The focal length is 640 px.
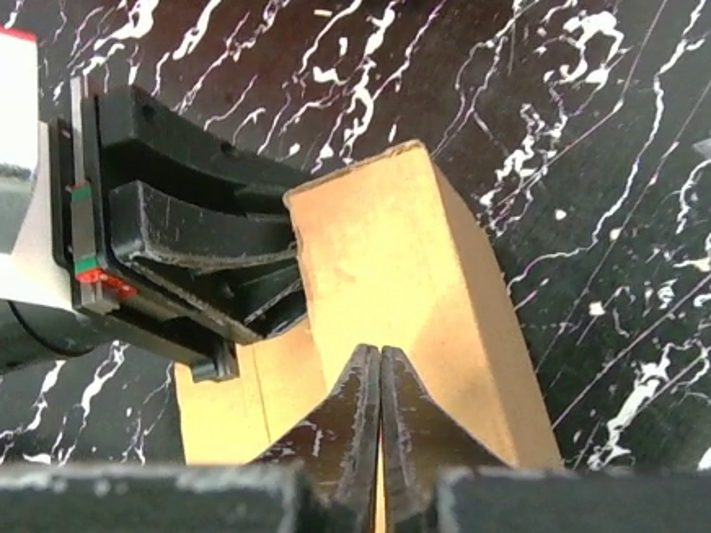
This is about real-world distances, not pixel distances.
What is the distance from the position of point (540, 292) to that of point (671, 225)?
0.213 feet

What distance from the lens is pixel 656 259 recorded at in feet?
0.910

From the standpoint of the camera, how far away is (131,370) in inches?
14.61

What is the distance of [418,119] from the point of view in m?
0.344

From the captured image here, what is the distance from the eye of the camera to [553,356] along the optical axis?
11.16 inches

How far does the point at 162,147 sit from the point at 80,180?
0.084 ft

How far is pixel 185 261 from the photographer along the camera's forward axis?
188 millimetres

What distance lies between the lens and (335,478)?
0.248 ft

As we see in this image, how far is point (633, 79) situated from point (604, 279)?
0.102 metres

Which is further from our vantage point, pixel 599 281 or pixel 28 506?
pixel 599 281

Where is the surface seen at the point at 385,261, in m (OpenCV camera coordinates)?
(0.009, -0.001, 0.197)

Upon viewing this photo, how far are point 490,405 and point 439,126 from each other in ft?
0.635

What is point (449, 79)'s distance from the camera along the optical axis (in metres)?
0.343

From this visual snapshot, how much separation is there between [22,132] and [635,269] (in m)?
0.244

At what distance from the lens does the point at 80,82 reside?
209mm

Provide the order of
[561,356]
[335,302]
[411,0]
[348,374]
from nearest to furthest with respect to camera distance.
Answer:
[348,374] → [335,302] → [561,356] → [411,0]

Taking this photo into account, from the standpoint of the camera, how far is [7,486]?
0.035 meters

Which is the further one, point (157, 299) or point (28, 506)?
point (157, 299)

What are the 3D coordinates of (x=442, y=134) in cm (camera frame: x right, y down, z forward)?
(4.6, -6.9, 33.6)

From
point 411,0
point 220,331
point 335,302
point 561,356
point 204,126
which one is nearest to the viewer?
point 335,302

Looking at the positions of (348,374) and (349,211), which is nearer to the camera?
(348,374)

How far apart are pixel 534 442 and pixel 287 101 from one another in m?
0.251

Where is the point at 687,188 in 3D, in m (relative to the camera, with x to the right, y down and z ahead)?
(0.150, -0.035, 0.281)
